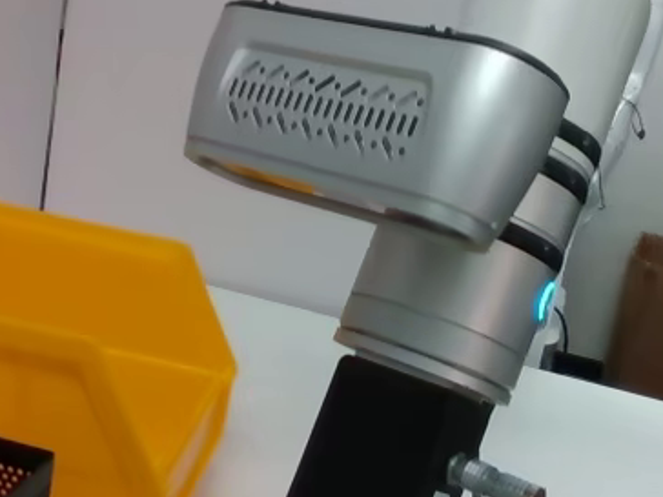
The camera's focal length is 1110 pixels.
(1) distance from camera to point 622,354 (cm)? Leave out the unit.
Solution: 252.7
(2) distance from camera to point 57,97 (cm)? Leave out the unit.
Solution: 86.4
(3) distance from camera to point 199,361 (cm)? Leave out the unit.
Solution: 55.6
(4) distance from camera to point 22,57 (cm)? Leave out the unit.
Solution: 80.6
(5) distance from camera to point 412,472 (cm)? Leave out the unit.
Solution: 32.8
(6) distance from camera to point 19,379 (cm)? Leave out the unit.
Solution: 42.7
